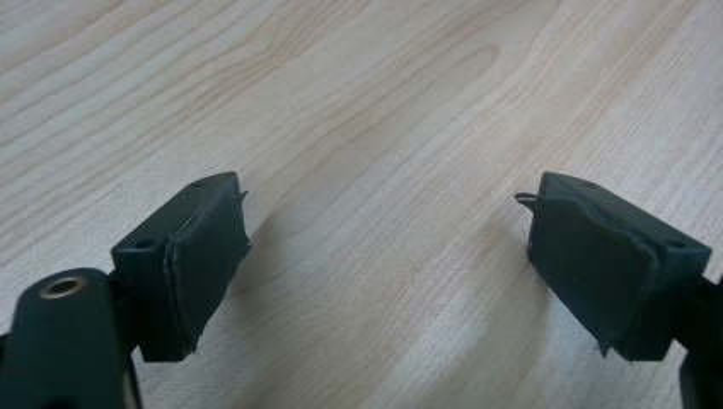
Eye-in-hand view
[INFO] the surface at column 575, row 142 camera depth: 0.121 m
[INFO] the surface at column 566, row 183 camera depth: 0.081 m
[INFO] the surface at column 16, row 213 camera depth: 0.109 m
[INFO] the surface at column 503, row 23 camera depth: 0.142 m
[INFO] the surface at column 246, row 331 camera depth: 0.098 m
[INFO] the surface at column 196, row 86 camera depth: 0.127 m
